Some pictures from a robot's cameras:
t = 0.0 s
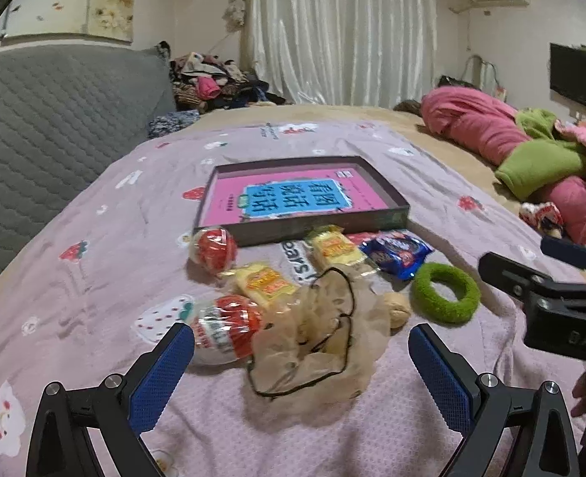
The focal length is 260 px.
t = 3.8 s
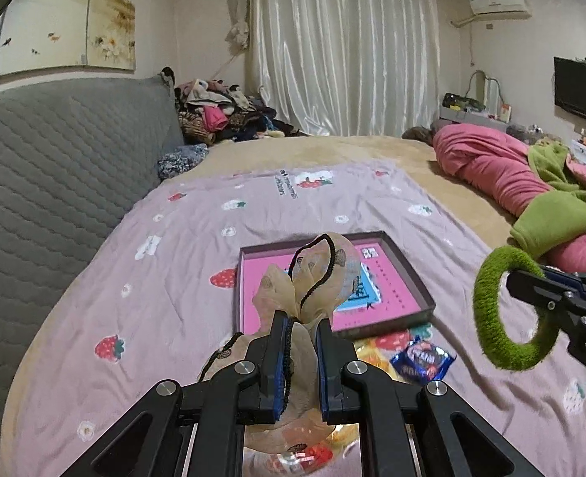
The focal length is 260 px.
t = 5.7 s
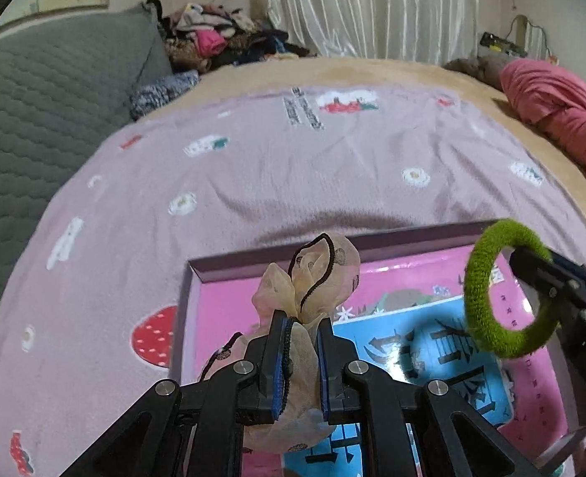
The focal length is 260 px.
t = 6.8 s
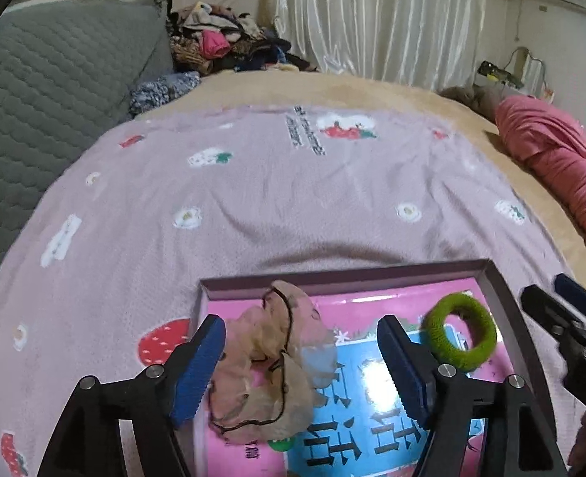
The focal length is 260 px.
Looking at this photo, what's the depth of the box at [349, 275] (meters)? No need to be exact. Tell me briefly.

Maybe 0.2 metres.

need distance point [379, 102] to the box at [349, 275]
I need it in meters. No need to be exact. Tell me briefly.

Best guess: 0.7 metres.

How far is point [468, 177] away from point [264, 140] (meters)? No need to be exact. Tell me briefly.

Somewhere around 0.4 metres.

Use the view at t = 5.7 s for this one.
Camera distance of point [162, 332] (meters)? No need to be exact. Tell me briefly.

Somewhere near 0.2 metres.

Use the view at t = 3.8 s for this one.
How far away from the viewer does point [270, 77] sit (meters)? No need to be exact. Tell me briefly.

Roughly 2.2 metres from the viewpoint.

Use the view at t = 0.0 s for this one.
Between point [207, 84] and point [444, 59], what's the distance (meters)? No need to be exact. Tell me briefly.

Around 2.8 metres.

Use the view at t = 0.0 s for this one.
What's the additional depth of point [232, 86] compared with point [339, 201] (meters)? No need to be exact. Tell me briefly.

Around 1.3 metres deeper.

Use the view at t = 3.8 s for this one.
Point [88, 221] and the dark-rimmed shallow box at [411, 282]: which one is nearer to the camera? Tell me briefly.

The nearer one is the dark-rimmed shallow box at [411, 282].

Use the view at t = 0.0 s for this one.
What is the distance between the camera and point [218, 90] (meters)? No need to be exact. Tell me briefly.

Somewhere near 1.5 metres.

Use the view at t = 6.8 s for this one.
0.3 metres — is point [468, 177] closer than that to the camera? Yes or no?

no

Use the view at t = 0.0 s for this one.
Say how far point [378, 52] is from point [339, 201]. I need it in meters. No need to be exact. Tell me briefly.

They're about 2.8 metres apart.

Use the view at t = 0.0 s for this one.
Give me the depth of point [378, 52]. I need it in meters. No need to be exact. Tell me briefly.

About 2.2 metres from the camera.

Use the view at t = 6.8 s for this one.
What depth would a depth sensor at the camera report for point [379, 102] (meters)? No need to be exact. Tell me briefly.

Point [379, 102] sits about 0.7 metres away.

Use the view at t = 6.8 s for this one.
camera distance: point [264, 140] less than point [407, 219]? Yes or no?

no

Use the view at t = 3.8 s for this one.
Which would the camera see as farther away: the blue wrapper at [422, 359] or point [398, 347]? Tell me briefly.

Point [398, 347], by depth.

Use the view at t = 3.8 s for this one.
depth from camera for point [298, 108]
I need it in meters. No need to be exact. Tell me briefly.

The depth is 2.3 metres.

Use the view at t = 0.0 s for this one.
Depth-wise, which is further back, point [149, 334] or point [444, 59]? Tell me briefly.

It would be point [444, 59].

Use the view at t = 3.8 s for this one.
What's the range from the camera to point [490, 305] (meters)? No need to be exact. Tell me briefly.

Around 0.1 metres.

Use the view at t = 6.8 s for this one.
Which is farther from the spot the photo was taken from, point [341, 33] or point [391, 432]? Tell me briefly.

Point [341, 33] is the farther one.

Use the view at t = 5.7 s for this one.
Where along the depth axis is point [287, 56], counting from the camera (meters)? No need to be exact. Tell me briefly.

It's about 1.3 metres away.

